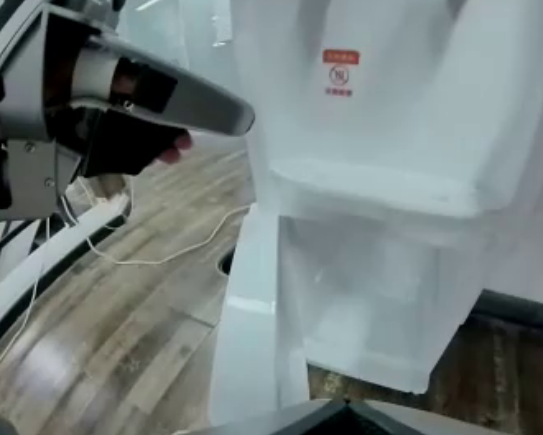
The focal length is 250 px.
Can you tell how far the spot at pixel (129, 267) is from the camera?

The depth is 98.5 centimetres.

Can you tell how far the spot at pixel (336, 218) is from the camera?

The depth is 24.3 centimetres.

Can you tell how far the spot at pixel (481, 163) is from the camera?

The depth is 17.6 centimetres.

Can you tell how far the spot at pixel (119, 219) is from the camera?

The depth is 137.7 centimetres.

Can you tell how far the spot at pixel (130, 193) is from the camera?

The depth is 165.7 centimetres.

